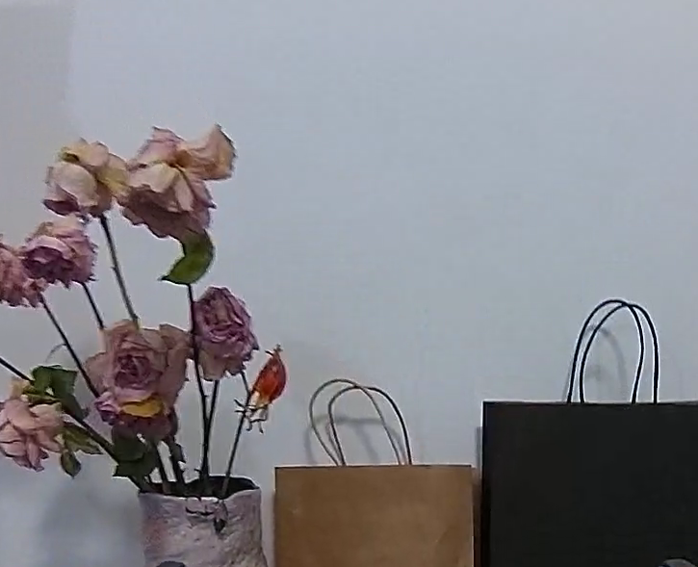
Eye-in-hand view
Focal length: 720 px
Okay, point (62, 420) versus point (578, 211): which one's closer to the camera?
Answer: point (62, 420)
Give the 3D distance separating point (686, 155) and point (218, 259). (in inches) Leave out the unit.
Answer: 21.6
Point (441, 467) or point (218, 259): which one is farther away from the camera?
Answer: point (218, 259)
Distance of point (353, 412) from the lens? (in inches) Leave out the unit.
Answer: 30.0
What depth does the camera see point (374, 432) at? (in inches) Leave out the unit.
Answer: 29.8
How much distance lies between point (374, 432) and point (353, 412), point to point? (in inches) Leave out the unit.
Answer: 1.2
